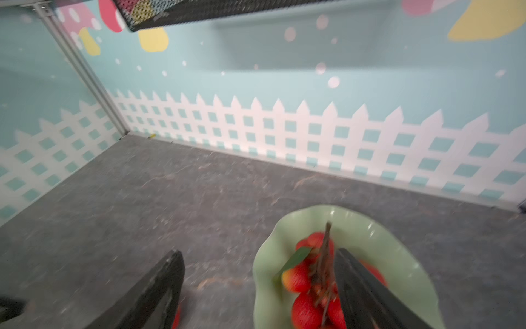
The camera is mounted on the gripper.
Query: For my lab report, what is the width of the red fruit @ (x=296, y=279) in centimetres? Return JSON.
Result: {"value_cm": 3.6}
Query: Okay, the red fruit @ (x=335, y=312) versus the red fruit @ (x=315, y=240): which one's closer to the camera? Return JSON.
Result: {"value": "red fruit @ (x=335, y=312)"}
